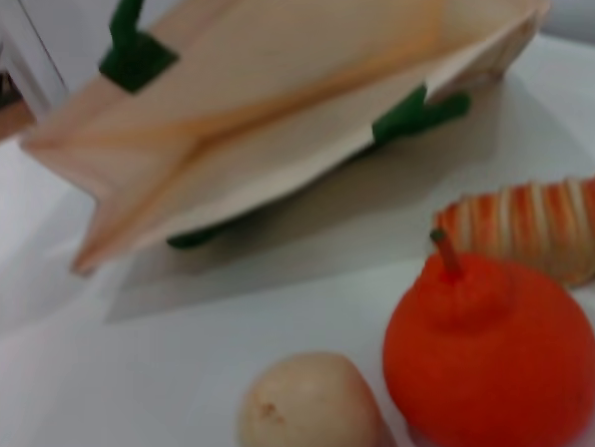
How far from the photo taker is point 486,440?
0.22 metres

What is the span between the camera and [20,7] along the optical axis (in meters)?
0.83

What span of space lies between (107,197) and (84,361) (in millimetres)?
109

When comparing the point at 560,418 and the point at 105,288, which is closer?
the point at 560,418

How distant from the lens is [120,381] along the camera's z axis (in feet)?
1.12

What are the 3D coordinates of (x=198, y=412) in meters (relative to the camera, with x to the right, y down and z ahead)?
(-0.049, 0.094, 0.305)

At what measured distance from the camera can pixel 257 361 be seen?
318mm

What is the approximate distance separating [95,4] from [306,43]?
54.9 centimetres

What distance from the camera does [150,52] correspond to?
14.30 inches

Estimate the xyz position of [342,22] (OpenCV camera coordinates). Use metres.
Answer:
(0.032, -0.144, 0.435)

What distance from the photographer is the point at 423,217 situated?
0.37 m

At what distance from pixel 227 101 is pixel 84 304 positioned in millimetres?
173

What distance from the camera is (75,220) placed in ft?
1.72

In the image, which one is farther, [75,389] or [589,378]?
[75,389]

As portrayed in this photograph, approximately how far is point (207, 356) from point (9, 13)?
2.274 feet

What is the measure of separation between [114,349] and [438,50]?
1.021 feet

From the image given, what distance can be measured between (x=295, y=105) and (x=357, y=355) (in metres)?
0.23

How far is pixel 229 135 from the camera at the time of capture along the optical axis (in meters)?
0.46

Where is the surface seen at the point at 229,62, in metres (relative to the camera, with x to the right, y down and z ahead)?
(-0.046, -0.111, 0.418)

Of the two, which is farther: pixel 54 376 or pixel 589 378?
pixel 54 376

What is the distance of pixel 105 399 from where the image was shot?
333 millimetres
